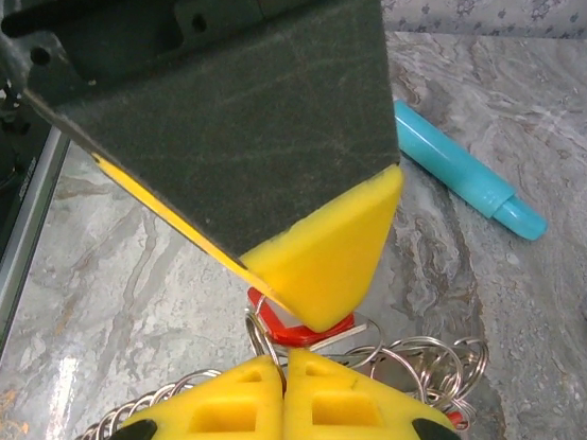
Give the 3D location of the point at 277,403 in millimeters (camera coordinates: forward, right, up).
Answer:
(70, -3, -31)

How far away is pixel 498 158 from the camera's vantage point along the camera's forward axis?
411mm

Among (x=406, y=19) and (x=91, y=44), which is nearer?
(x=91, y=44)

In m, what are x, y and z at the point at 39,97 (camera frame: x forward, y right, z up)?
(0.060, -0.038, 0.018)

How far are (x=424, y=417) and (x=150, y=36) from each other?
2.97 inches

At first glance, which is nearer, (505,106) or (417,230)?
(417,230)

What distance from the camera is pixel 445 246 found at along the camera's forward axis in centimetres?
33.5

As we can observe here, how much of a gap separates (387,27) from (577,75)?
0.25 metres

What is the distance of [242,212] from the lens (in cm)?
6.6

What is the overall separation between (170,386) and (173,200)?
0.688ft

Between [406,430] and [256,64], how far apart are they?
0.06 meters

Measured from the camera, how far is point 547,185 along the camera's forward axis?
395mm

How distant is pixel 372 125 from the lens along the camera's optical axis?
0.07 metres

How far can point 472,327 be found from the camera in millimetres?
294

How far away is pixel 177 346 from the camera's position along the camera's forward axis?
0.26 metres

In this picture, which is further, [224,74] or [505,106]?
[505,106]

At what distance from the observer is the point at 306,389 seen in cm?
7.3
